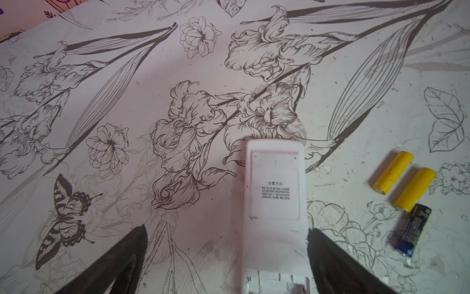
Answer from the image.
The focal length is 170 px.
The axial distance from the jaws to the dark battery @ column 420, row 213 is 3.6 centimeters.
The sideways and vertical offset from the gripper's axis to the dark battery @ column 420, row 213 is 16.5 centimeters to the right and 2.4 centimeters down.
